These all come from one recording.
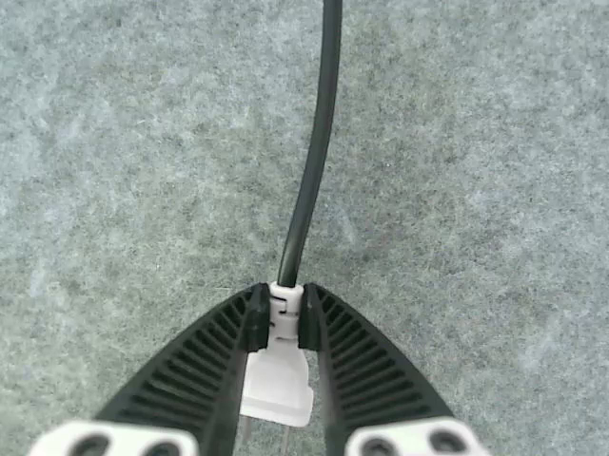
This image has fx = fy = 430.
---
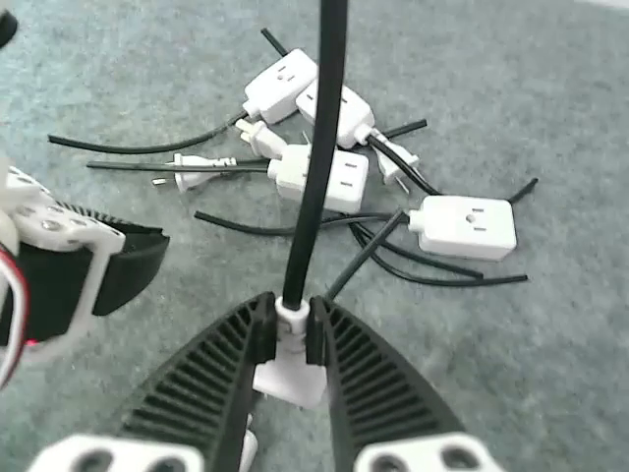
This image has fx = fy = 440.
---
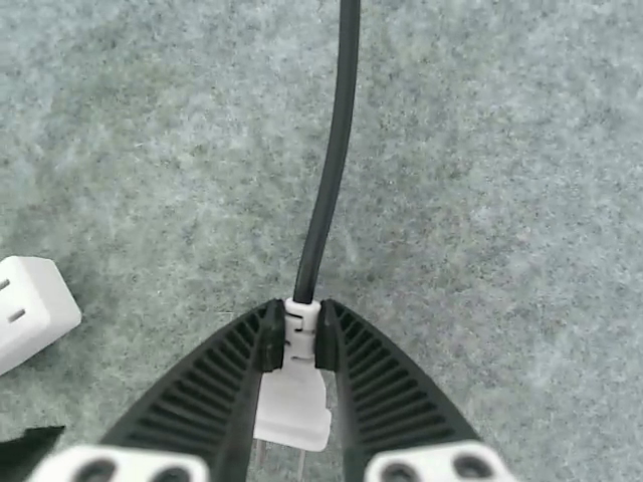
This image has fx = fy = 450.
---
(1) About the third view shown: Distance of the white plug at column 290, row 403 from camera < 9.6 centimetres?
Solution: no
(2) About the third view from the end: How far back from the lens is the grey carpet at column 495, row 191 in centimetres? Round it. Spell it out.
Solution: eighteen centimetres
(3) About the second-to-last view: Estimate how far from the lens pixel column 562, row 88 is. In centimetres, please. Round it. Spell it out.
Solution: thirty-two centimetres
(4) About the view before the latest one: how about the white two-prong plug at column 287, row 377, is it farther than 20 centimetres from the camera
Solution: no
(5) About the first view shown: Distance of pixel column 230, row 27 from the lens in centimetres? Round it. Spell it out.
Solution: nineteen centimetres
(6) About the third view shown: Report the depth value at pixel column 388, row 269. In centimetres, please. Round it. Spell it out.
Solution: eighteen centimetres
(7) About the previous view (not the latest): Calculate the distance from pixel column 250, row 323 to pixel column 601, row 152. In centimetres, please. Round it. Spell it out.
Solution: twenty-seven centimetres
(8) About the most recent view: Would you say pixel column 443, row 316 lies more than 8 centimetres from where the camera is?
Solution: yes
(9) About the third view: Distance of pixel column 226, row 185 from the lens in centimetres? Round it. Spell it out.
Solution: nineteen centimetres
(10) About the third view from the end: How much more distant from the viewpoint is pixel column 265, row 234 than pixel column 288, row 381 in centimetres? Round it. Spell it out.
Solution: four centimetres
